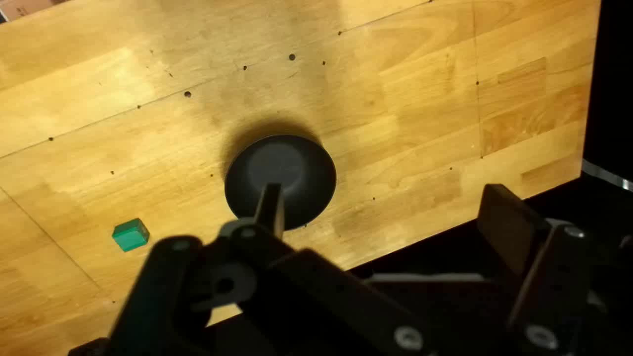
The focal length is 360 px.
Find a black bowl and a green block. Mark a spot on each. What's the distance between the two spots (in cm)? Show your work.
Black bowl: pixel (287, 159), depth: about 60.0 cm
Green block: pixel (130, 235), depth: about 58.5 cm
Difference in the image plane: about 27.9 cm
Depth difference = 60.0 - 58.5 = 1.5 cm
Total distance = sqrt(difference in the image plane^2 + depth difference^2) = sqrt(27.9^2 + 1.5^2) = 27.9 cm
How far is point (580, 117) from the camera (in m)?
0.696
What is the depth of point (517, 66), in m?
0.618
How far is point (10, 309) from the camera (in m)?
0.618
